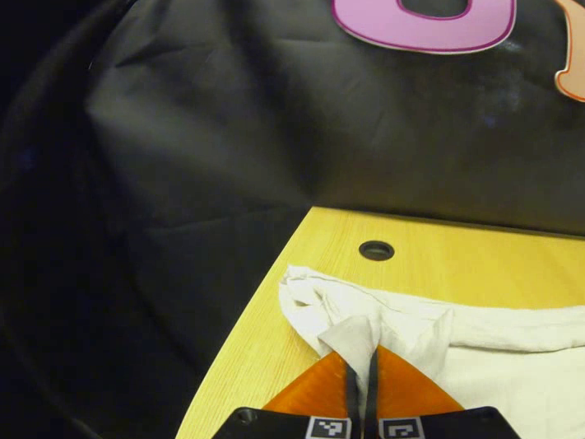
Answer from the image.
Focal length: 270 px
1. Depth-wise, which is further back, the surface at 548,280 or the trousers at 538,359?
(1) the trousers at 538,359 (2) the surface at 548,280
2
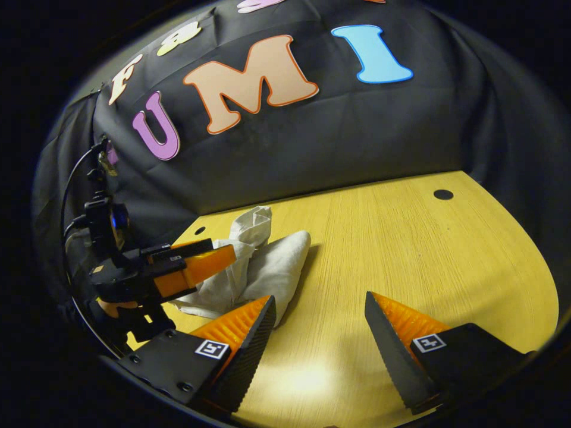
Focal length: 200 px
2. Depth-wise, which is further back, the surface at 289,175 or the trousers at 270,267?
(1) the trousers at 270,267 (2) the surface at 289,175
2
